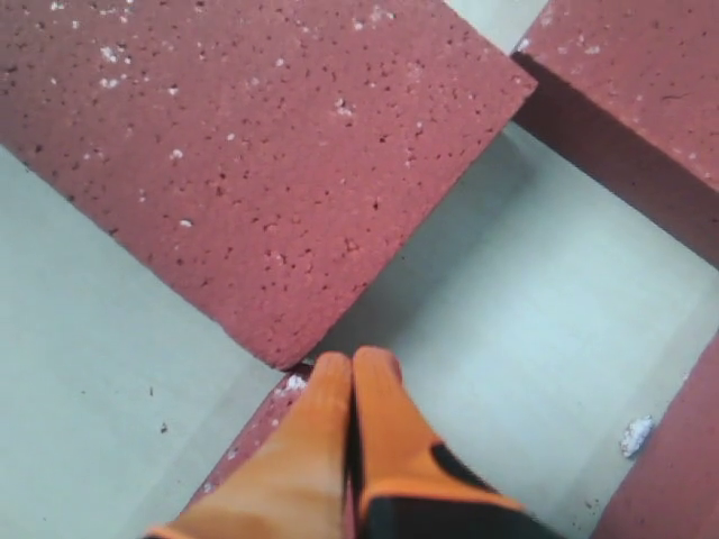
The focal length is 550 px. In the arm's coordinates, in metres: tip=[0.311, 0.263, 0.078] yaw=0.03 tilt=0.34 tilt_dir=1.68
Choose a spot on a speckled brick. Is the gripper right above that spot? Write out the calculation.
Speckled brick: at (263, 146)
Where the gripper would land: (357, 325)
Offset right in the picture: about -0.029 m
Offset up in the picture: about 0.060 m
Picture right, in the arm's axes = (cos(yaw), sin(yaw)) = (cos(0.03), sin(0.03)) = (1.000, 0.030)
Picture up, in the arm's axes = (-sin(yaw), cos(yaw)) = (-0.030, 1.000)
Move = offset right * picture right + offset up * picture up = -0.029 * (1.000, 0.030) + 0.060 * (-0.030, 1.000) = (-0.031, 0.059) m
Goal = tip + move = (0.311, 0.263) + (-0.031, 0.059) = (0.280, 0.322) m
Length of the move = sqrt((-0.031)^2 + 0.059^2) = 0.067 m
Lined up (within 0.02 m)? 0.067 >= 0.02, so no
